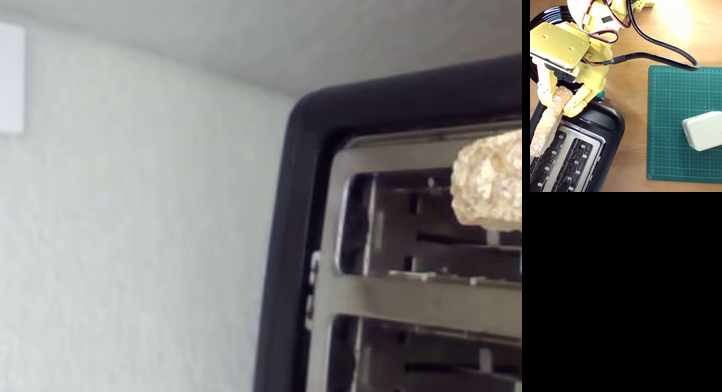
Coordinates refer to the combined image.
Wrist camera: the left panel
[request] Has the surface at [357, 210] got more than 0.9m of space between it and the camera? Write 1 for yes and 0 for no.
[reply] 0
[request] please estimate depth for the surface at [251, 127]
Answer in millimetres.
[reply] I'd estimate 611mm.
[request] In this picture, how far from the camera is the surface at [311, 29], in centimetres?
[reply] It's roughly 55.5cm from the lens.
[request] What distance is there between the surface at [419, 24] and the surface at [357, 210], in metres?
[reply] 0.180m
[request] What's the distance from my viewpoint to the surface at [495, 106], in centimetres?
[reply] Its depth is about 36.0cm.
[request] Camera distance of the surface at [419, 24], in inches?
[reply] I'd say 21.8in.
